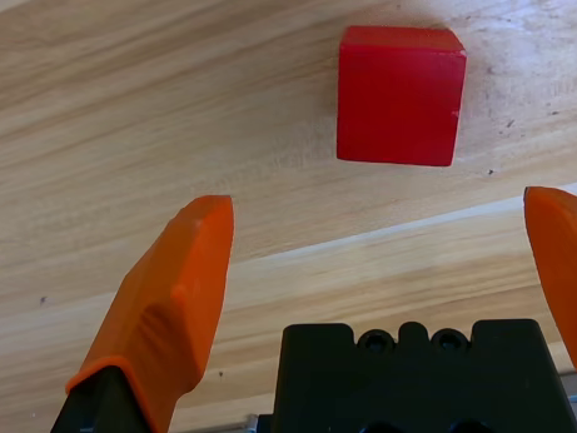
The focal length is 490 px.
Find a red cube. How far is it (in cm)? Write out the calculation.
Position in the image: (402, 74)
Opposite edges: (338, 92), (459, 99)
Span in the image = √((459 - 338)² + (99 - 92)²) = 121 px
True span ≈ 3.9 cm
Distance = focal length · true span / span in the image = 490 · 3.9 / 121 = 15.8 cm
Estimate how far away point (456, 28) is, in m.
0.188
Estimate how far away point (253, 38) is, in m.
0.194
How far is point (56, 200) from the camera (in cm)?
23.6
